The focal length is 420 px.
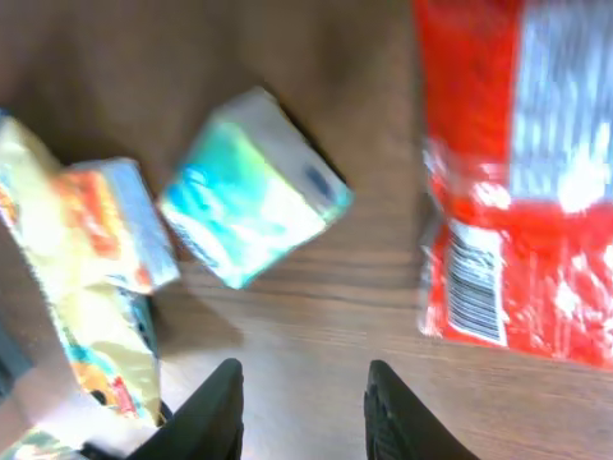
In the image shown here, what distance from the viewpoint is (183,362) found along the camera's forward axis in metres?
0.324

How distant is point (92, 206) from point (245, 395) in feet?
0.545

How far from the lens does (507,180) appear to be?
10.3 centimetres

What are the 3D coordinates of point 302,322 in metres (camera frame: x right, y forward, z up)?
(-0.002, 0.220, -0.049)

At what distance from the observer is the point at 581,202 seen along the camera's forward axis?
97 millimetres

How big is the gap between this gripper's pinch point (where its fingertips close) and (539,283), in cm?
7.0

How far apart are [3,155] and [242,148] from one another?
179 millimetres

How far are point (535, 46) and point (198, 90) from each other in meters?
0.135

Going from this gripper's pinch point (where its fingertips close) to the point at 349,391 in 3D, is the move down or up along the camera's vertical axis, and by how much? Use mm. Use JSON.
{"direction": "down", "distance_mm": 54}

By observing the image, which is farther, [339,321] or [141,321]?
[141,321]

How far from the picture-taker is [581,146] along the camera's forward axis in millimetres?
91

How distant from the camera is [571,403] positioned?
15.7 centimetres

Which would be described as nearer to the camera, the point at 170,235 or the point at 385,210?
the point at 385,210

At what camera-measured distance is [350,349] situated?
20.9cm

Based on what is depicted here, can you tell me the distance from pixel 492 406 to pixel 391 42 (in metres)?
0.153

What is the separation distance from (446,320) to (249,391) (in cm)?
19.0

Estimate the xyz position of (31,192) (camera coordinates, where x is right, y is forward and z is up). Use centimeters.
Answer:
(-15.9, 23.6, 2.2)

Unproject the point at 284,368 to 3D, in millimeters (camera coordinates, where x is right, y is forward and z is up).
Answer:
(-14, 251, -84)

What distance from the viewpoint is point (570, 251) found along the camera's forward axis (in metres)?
0.105

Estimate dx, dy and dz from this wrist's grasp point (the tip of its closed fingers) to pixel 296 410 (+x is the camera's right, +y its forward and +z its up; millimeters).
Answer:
(-5, 173, -82)

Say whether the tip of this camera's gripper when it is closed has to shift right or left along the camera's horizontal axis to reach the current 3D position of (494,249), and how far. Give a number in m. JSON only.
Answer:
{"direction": "right", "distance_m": 0.053}

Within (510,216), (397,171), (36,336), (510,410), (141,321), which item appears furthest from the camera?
(36,336)

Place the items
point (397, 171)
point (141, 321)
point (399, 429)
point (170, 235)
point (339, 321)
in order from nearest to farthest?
1. point (399, 429)
2. point (397, 171)
3. point (339, 321)
4. point (170, 235)
5. point (141, 321)

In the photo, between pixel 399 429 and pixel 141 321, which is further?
pixel 141 321

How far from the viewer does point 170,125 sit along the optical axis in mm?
201

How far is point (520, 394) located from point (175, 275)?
0.200 m

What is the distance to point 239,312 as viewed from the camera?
247 mm
